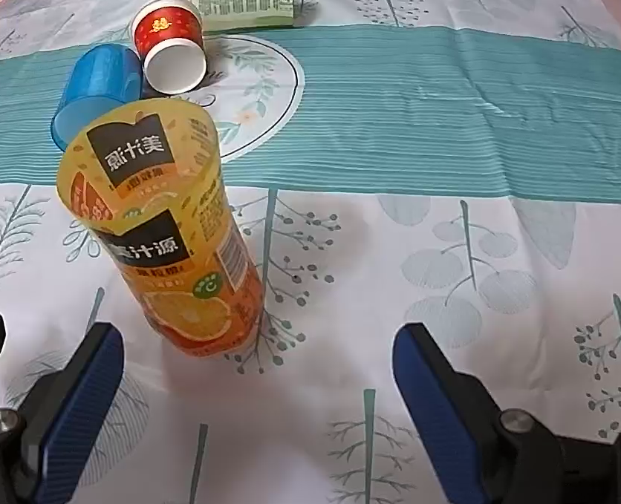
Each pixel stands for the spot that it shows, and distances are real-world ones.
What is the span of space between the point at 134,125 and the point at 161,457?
162 millimetres

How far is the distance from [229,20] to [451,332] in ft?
1.16

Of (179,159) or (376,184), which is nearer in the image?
(179,159)

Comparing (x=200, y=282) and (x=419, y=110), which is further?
(x=419, y=110)

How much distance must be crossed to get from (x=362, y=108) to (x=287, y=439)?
0.822 feet

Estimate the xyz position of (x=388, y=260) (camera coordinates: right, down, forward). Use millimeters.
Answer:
(47, 5, 268)

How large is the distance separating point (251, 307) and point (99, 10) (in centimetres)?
52.6

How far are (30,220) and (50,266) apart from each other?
0.184 ft

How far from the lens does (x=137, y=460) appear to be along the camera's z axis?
0.673 ft

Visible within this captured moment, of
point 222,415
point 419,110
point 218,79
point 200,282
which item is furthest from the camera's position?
point 218,79

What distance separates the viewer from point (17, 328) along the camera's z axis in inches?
9.78

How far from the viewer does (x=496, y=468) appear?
75 mm

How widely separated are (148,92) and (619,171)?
40.7 centimetres

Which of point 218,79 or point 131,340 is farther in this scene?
point 218,79

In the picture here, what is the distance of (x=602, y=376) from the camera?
0.21 metres

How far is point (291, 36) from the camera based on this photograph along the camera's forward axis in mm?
416

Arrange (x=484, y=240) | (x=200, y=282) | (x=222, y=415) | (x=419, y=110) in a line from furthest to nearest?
(x=419, y=110), (x=484, y=240), (x=222, y=415), (x=200, y=282)

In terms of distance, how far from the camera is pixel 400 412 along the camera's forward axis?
216mm

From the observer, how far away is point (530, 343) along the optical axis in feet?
0.76

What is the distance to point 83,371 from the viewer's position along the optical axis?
0.09m

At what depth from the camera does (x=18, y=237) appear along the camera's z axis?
29.2 cm

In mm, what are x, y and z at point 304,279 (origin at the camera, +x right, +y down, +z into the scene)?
(-4, 16, 263)

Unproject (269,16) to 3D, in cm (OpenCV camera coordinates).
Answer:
(-3.7, -23.1, 40.4)
